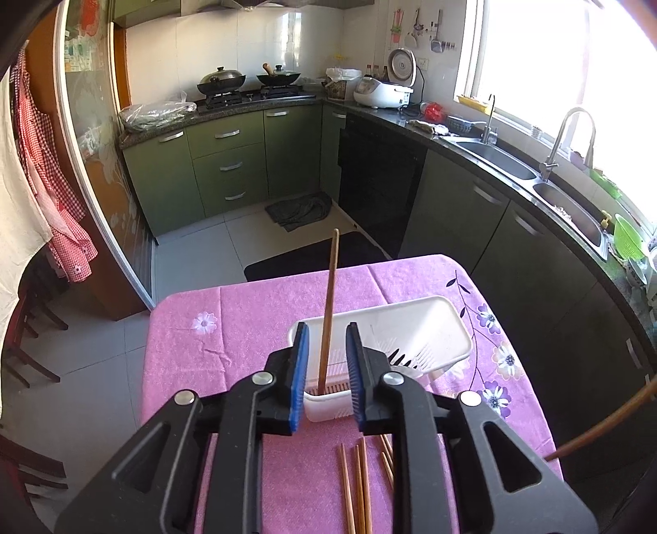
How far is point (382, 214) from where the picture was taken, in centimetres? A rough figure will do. 131 centimetres
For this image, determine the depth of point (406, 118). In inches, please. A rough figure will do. 42 inches
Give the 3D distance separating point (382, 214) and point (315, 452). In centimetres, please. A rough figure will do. 122 centimetres
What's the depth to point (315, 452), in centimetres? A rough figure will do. 24 centimetres
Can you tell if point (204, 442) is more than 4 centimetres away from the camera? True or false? true
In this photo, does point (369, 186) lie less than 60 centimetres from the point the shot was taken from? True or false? false
